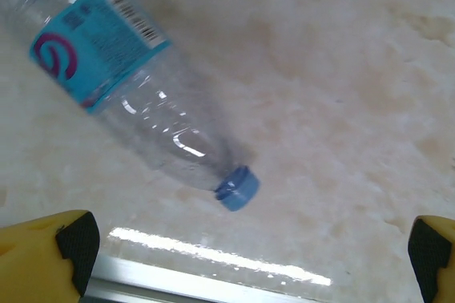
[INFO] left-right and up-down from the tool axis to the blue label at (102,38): left by 8 centimeters / up by 3 centimeters
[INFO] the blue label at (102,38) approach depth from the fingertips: 10 centimeters
